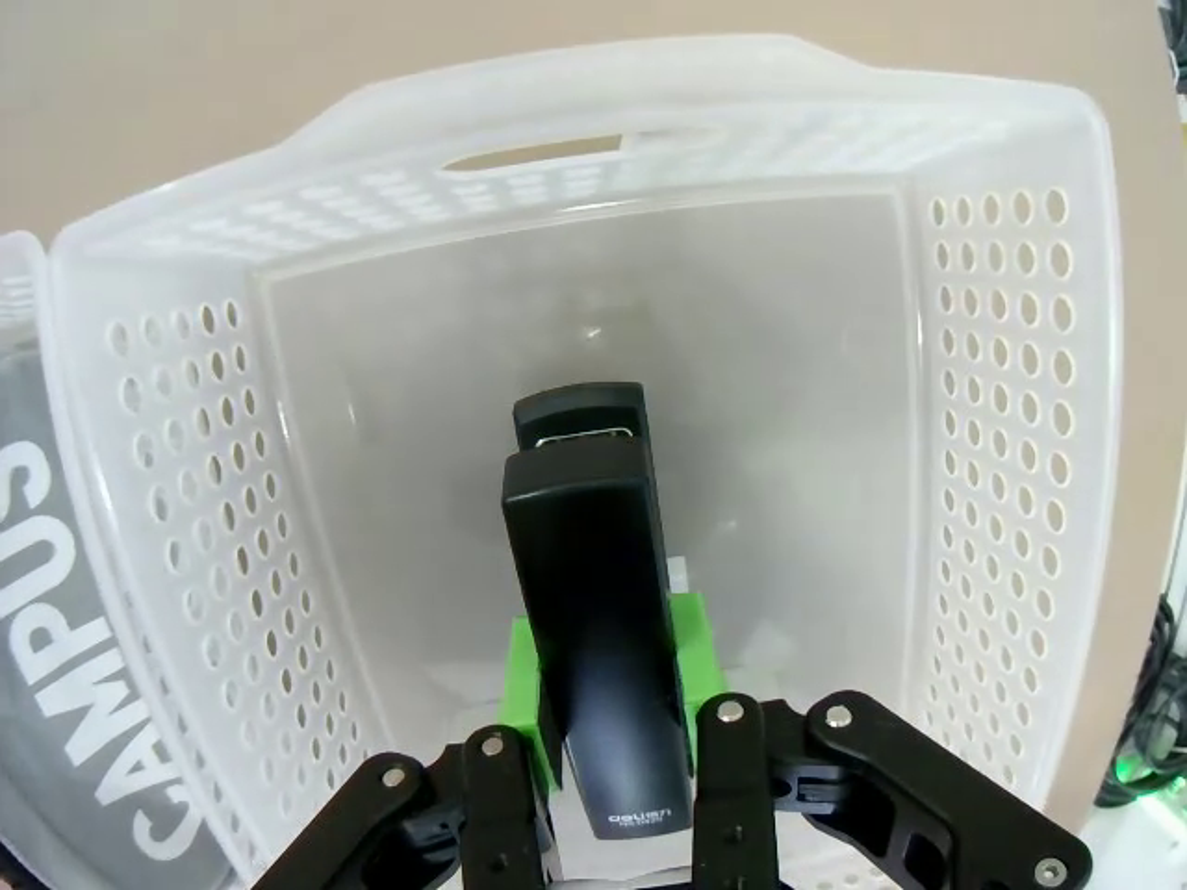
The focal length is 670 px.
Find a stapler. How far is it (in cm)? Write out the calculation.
Position in the image: (590, 614)
Endpoints: (529, 622), (670, 602)
Span in the image = sqrt((670 - 529)**2 + (622 - 602)**2) = 142 px
True span ~ 2.6 cm
Distance = focal length * true span / span in the image = 670 * 2.6 / 142 = 12.3 cm
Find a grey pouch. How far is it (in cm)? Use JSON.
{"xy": [56, 705], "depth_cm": 14.8}
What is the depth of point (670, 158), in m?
0.135
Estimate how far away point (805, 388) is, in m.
0.183
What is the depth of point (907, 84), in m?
0.098
